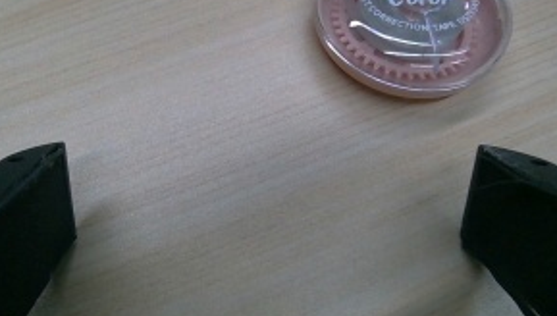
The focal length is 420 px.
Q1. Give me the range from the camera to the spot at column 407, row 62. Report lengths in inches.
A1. approx. 4.5 inches

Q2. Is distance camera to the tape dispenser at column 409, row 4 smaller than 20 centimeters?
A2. yes

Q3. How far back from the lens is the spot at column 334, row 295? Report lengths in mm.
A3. approx. 97 millimeters

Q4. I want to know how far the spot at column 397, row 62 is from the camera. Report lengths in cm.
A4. approx. 11.5 centimeters

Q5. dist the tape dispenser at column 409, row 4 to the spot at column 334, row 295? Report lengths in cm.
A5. approx. 7.6 centimeters

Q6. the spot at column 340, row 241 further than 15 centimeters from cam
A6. no

